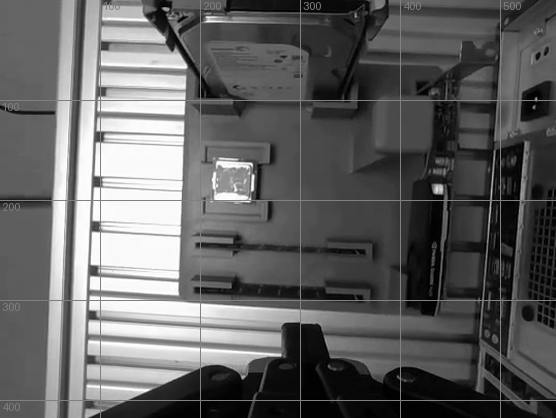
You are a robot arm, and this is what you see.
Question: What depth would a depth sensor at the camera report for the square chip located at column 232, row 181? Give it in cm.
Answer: Approximately 33.2 centimetres.

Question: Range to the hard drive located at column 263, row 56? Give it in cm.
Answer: Approximately 24.2 centimetres.

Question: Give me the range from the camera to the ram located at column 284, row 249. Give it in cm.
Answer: Approximately 34.1 centimetres.

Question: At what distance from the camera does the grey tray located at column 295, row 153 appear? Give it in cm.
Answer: Approximately 34.2 centimetres.

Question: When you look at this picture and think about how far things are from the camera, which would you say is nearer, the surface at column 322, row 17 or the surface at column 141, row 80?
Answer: The surface at column 322, row 17.

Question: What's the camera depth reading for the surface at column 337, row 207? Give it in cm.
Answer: Approximately 34.2 centimetres.

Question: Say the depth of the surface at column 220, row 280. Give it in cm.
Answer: Approximately 32.5 centimetres.

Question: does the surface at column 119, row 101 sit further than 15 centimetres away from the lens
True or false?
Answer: True.

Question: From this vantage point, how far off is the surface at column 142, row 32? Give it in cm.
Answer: Approximately 35.2 centimetres.

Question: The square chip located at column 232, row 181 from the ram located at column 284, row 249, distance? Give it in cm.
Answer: Approximately 7.1 centimetres.

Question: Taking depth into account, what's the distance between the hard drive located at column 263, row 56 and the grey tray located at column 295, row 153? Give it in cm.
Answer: Approximately 11.2 centimetres.

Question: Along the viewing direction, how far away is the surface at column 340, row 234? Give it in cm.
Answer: Approximately 34.2 centimetres.

